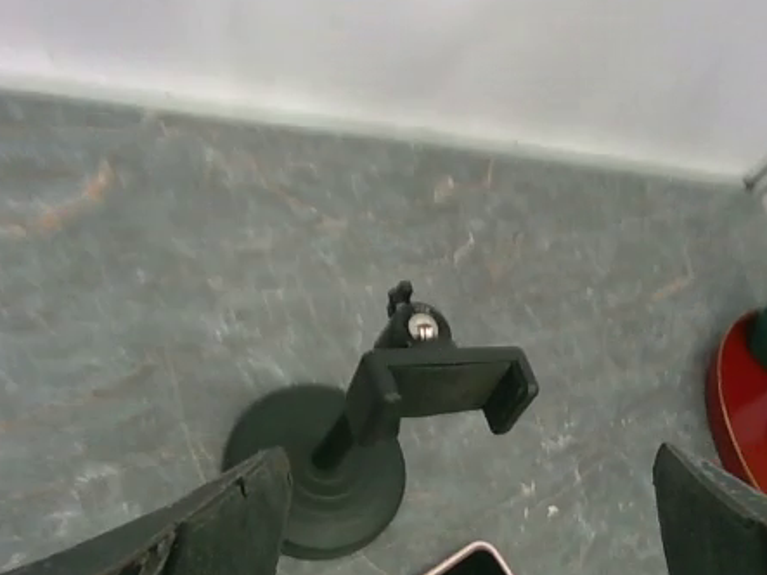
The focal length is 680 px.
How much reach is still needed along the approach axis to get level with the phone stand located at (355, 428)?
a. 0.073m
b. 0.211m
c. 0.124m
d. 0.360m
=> a.
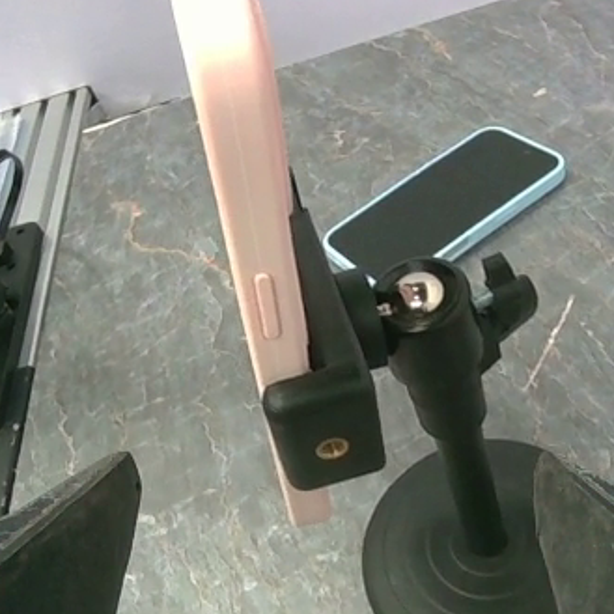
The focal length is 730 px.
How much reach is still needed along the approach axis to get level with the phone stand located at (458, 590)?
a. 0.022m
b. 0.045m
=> b.
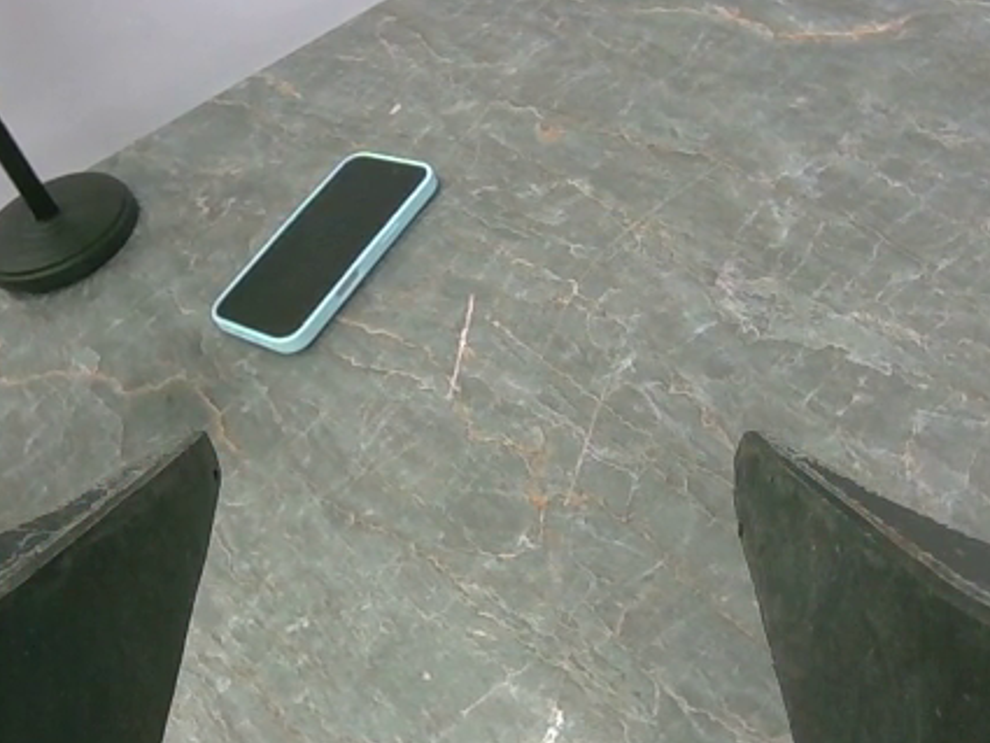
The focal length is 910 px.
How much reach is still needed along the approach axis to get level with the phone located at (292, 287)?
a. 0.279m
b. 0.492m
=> a.
